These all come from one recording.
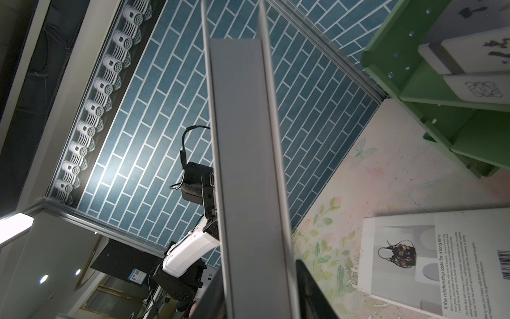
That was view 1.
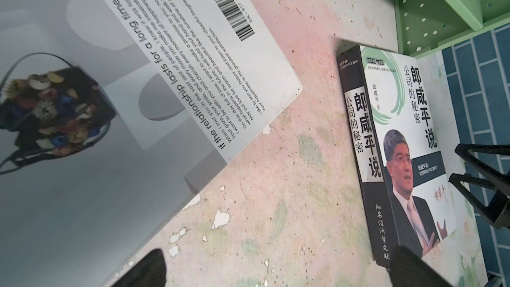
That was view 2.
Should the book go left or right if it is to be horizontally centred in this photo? right
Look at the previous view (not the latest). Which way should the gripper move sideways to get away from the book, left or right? left
